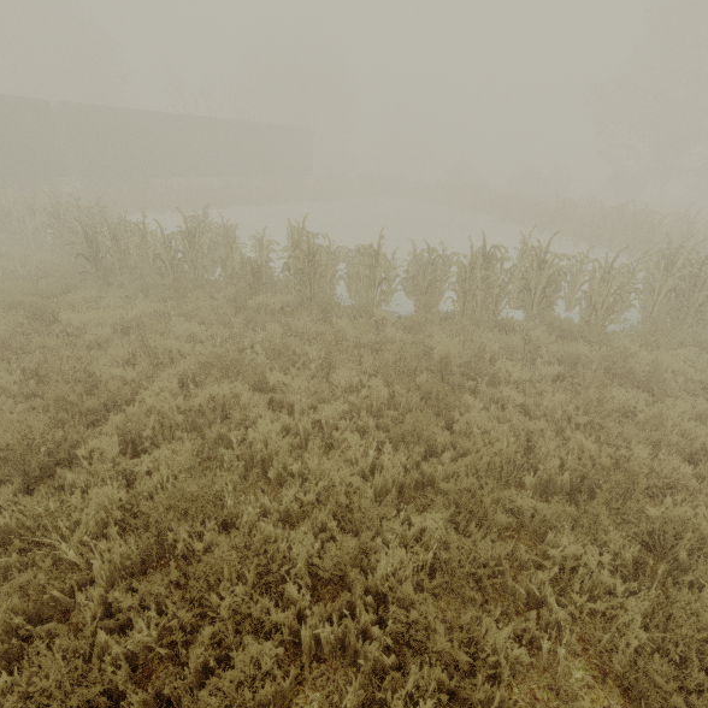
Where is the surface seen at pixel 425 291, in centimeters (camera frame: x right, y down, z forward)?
(170, -149, 929)

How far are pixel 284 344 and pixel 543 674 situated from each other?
16.5 ft

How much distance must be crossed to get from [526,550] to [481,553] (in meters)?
0.85

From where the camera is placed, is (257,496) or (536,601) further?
(257,496)

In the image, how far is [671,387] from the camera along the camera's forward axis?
573 cm

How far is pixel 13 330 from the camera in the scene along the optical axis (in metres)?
6.24

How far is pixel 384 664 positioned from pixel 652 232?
17196 mm

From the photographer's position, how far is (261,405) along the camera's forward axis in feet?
16.5

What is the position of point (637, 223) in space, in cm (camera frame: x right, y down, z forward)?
(1078, -499, 1504)

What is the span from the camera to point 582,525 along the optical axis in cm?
363

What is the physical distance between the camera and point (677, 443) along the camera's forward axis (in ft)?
15.8

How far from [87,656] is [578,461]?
15.2 feet

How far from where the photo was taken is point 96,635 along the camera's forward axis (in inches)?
107

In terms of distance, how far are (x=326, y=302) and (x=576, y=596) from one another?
6.43 metres

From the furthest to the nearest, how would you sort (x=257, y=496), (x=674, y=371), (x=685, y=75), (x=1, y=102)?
(x=685, y=75) → (x=1, y=102) → (x=674, y=371) → (x=257, y=496)

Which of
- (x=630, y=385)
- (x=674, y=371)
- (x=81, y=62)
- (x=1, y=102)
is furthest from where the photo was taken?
(x=81, y=62)

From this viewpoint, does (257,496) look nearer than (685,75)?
Yes

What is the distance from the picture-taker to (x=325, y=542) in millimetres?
3187

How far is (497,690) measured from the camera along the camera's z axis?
2.49 metres

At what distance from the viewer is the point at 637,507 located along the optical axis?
372cm

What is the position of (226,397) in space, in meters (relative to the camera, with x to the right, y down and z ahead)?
(-1.63, 0.56, 4.88)
